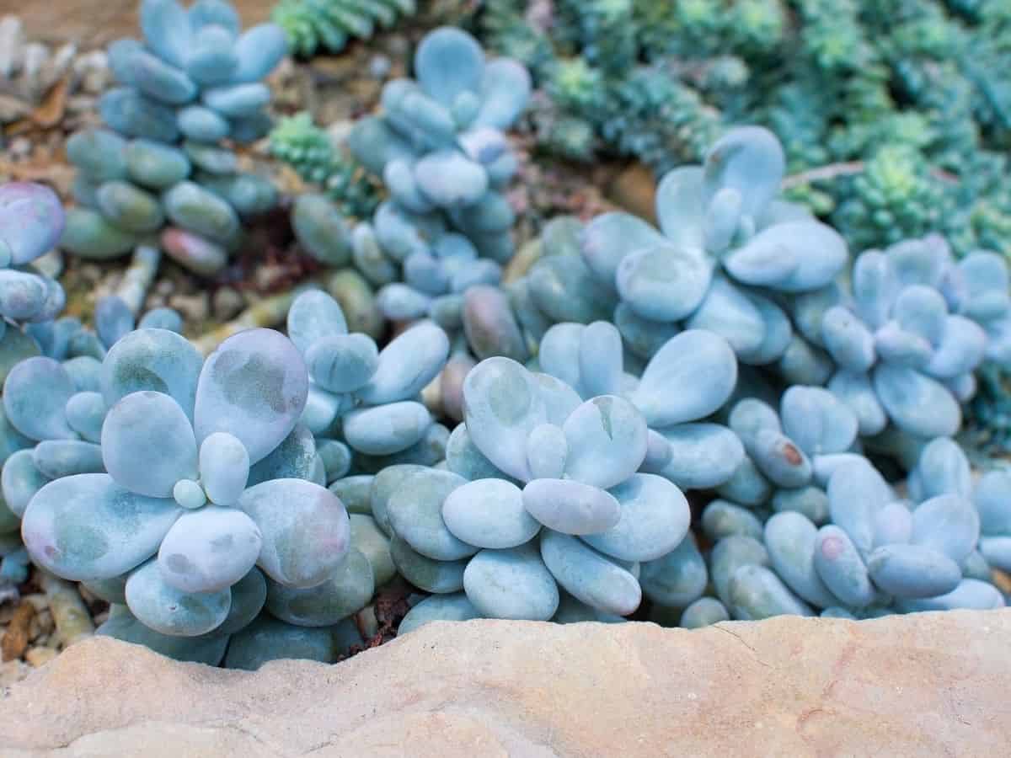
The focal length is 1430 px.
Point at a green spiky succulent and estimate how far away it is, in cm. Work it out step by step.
Position in the image: (324, 165)
Opposite edges: (277, 123), (374, 209)
Size in the image = sqrt((374 - 277)^2 + (209 - 123)^2) = 130 px
True size: about 5.1 cm
Depth = focal length * true size / size in the image = 1430 * 5.1 / 130 = 56.1 cm
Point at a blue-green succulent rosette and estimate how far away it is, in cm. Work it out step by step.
Position in the image: (194, 484)
Opposite edges: (131, 611), (273, 333)
Size in the image = sqrt((273 - 131)^2 + (611 - 333)^2) = 312 px
True size: about 8.4 cm
Depth = focal length * true size / size in the image = 1430 * 8.4 / 312 = 38.5 cm
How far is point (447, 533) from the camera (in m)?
0.403
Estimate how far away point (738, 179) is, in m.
0.482
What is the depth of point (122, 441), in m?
0.370
